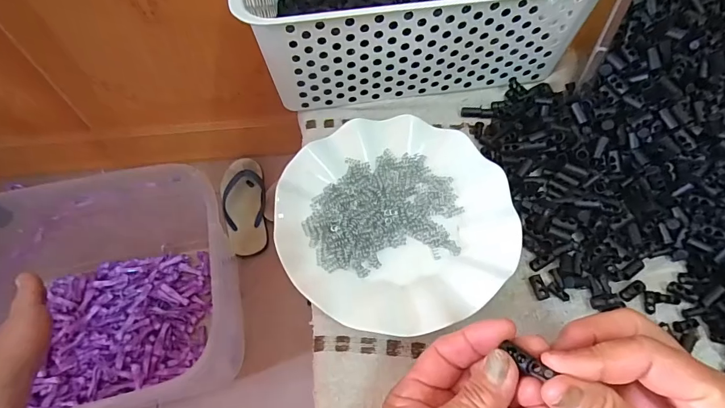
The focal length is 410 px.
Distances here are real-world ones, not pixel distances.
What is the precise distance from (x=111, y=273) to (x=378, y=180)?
682 mm

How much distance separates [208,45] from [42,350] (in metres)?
0.50

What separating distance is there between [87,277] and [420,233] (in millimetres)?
750

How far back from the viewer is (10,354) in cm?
45.5

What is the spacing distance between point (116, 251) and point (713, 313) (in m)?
0.93

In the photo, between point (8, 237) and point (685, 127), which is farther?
point (8, 237)

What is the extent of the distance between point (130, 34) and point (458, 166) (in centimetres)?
61.0

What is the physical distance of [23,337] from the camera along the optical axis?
46.9 centimetres

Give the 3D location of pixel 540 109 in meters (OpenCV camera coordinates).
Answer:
(0.157, -0.083, 0.363)

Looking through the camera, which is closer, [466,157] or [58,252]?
[466,157]

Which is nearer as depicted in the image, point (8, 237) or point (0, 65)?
point (0, 65)

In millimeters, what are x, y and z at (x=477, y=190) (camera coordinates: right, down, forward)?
(95, -11, 340)

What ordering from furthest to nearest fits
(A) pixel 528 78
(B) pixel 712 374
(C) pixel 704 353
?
(A) pixel 528 78 > (C) pixel 704 353 > (B) pixel 712 374

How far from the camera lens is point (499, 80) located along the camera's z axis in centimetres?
39.8

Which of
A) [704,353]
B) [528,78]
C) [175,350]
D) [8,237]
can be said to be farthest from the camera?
[8,237]

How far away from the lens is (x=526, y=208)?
333 mm

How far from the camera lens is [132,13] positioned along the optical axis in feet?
2.06

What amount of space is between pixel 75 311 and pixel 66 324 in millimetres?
25

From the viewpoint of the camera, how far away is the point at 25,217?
871 mm

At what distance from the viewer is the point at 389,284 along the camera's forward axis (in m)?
0.31

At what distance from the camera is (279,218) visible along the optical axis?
32.4 centimetres

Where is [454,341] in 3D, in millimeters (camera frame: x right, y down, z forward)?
(53, 80, 239)

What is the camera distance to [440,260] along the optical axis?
321mm
